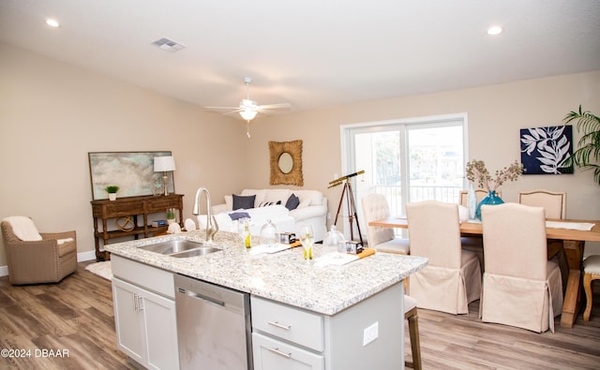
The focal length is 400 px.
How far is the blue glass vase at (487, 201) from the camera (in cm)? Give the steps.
Opposite edges: (475, 217), (500, 197)
True size ≈ 30.9 cm
Apparent size = √((500 - 475)² + (217 - 197)²) = 32 px
Depth = focal length · true size / apparent size = 400 · 30.9 / 32 = 386.2 cm
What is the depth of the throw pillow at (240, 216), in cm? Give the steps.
Opposite edges: (229, 216), (249, 214)
True size ≈ 25.1 cm
Apparent size = √((249 - 229)² + (216 - 214)²) = 20 px
Depth = focal length · true size / apparent size = 400 · 25.1 / 20 = 502.0 cm
